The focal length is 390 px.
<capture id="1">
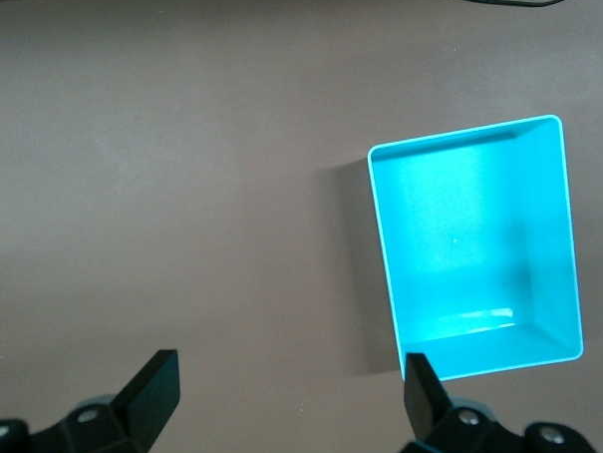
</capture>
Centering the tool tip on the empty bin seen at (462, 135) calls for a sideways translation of 195 millimetres right.
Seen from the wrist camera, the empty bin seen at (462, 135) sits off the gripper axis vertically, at 129 millimetres up.
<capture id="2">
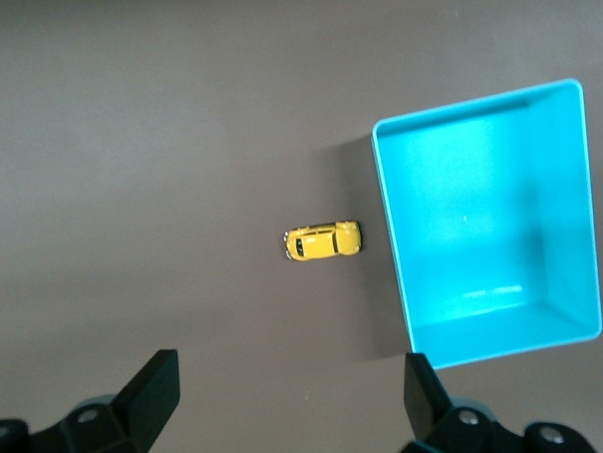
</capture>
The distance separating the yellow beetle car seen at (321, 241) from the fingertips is 367 millimetres.
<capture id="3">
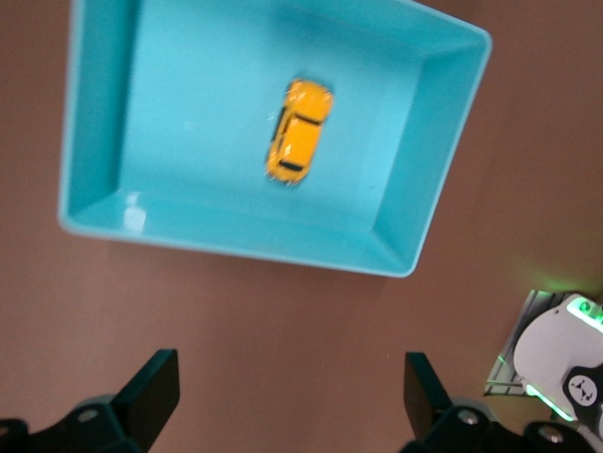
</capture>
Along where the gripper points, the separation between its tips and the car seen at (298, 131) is 241 millimetres.
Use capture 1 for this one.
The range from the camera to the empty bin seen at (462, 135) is 493 millimetres.
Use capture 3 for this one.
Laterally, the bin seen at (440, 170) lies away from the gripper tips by 130 millimetres right.
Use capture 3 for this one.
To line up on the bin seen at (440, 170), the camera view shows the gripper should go up.
